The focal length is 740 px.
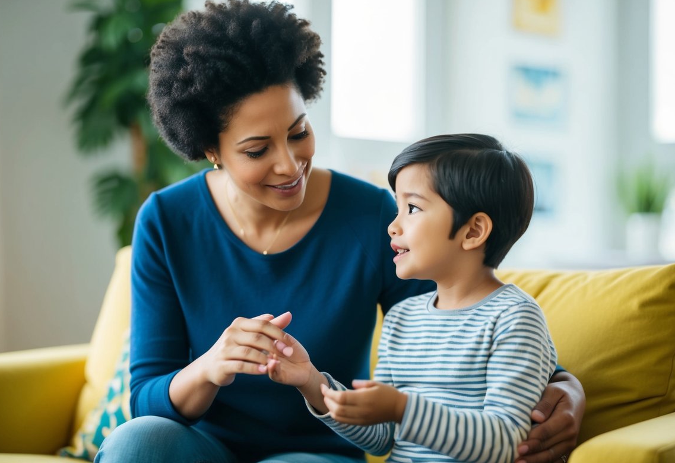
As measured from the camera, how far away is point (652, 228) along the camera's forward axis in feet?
13.5

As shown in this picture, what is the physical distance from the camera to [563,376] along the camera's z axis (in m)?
1.27

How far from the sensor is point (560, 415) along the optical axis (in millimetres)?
1133

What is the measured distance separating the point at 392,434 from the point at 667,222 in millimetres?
3592

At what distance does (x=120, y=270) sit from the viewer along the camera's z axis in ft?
7.06

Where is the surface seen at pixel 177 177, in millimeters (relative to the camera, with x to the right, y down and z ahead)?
(-692, -233, 3205)

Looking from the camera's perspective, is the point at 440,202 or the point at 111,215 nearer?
the point at 440,202

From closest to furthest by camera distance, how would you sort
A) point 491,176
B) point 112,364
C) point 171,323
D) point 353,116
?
1. point 491,176
2. point 171,323
3. point 112,364
4. point 353,116

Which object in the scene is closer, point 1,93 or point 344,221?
point 344,221

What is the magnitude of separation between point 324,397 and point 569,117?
371 cm

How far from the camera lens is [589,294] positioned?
146cm

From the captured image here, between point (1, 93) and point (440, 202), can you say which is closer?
point (440, 202)

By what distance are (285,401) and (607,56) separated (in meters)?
3.84

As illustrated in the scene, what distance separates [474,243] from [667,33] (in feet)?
12.5

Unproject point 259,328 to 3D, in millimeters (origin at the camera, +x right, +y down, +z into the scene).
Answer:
(-124, 154, 1175)

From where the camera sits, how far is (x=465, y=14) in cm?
424

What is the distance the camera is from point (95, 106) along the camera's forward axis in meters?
3.27

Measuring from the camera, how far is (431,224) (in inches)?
49.8

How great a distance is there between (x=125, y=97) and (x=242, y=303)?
2.01m

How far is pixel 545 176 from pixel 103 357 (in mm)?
3048

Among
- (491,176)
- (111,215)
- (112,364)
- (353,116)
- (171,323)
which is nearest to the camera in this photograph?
(491,176)

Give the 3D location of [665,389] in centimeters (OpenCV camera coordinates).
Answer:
(59, 28, 133)

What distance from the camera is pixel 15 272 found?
3.43 m
